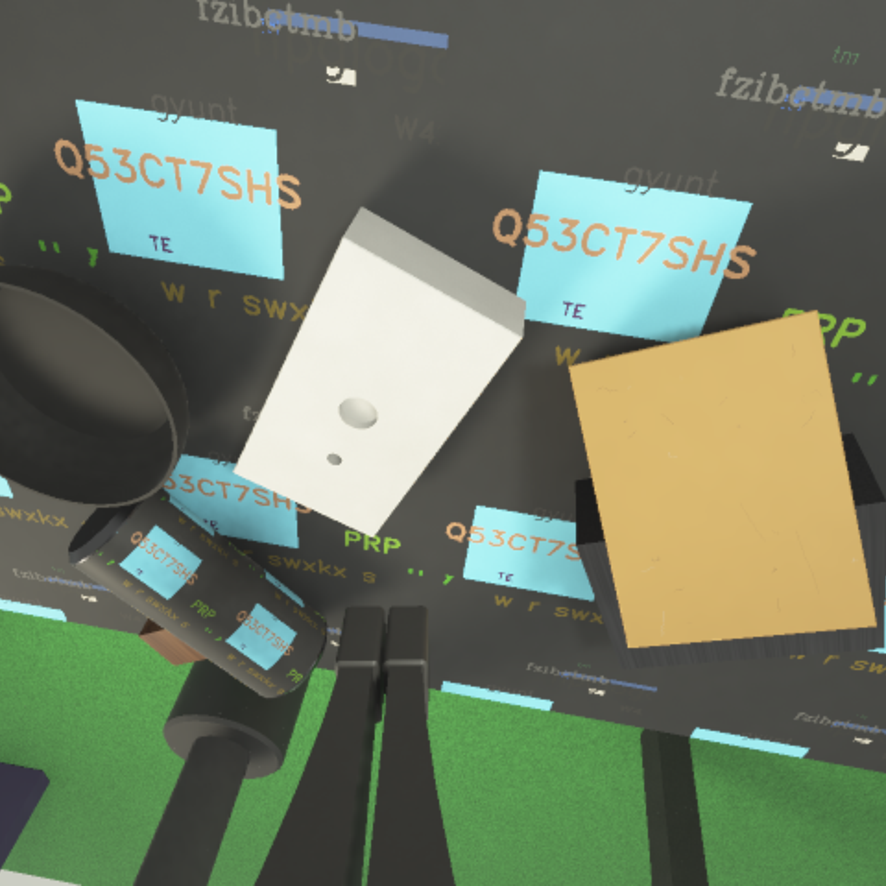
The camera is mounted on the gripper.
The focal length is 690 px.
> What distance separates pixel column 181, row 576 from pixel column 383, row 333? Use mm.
About 169 millimeters.
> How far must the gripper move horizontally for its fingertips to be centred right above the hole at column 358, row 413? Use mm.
About 71 millimeters.
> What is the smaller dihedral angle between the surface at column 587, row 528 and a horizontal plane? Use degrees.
About 90 degrees.
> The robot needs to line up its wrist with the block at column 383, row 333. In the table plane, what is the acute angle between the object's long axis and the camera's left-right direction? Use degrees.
About 62 degrees.
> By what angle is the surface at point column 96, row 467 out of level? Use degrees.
About 63 degrees.
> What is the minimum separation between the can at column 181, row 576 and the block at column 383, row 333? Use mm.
About 53 millimeters.
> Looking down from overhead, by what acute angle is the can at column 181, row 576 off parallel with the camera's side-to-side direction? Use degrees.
About 52 degrees.
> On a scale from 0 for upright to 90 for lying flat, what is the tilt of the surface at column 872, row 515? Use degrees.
About 90 degrees.
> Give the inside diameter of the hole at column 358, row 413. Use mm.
About 16 millimeters.
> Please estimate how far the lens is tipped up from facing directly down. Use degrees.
About 41 degrees.
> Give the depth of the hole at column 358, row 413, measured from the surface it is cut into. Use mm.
About 4 millimeters.
